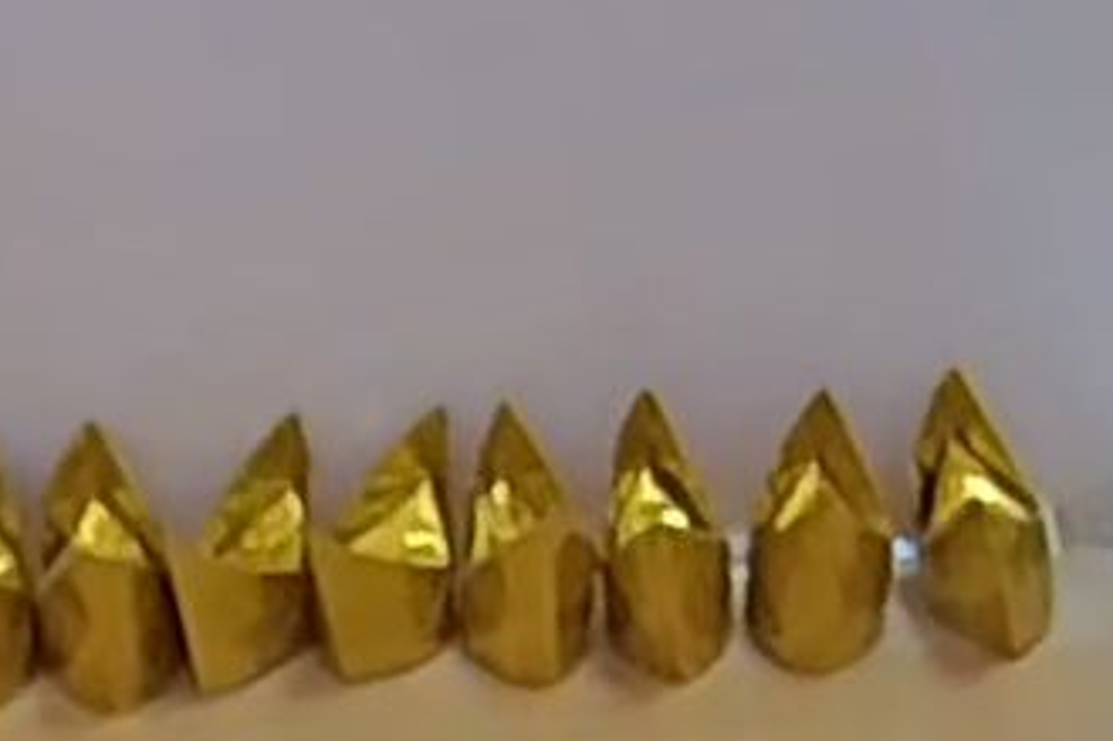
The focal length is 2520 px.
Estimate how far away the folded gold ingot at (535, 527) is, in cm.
59.1
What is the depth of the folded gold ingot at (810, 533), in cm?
59.2
